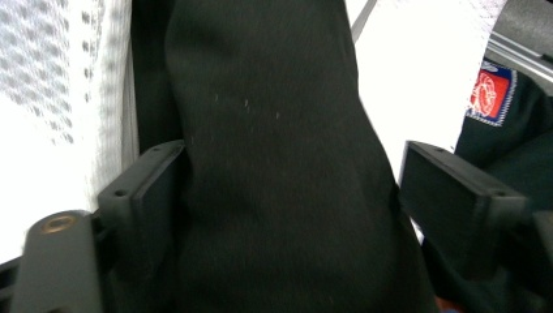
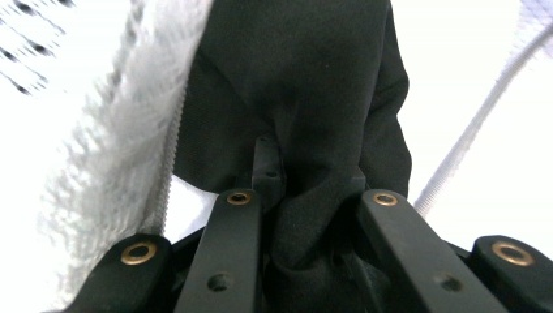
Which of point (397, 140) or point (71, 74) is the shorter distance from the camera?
Point (71, 74).
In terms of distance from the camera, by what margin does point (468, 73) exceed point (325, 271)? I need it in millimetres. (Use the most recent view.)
Approximately 72mm.
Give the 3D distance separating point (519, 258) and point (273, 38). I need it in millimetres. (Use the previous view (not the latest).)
Approximately 78mm.
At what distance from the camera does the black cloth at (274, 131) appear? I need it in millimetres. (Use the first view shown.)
Approximately 78mm.
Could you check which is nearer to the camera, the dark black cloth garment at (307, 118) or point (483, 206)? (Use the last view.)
The dark black cloth garment at (307, 118).
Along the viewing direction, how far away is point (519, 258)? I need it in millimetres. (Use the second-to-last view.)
Approximately 55mm.
